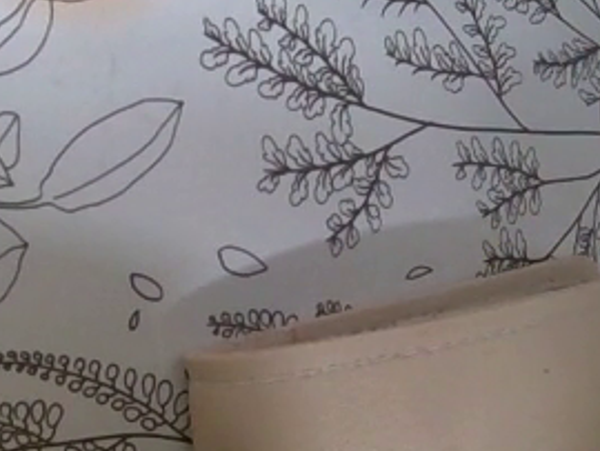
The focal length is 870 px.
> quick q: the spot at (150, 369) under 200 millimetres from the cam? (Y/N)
Y
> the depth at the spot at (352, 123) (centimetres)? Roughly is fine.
12
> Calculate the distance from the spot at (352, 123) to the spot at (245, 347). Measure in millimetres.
34
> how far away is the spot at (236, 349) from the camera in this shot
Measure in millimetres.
104
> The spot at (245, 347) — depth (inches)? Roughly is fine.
4
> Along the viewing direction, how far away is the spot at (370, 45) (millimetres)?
120
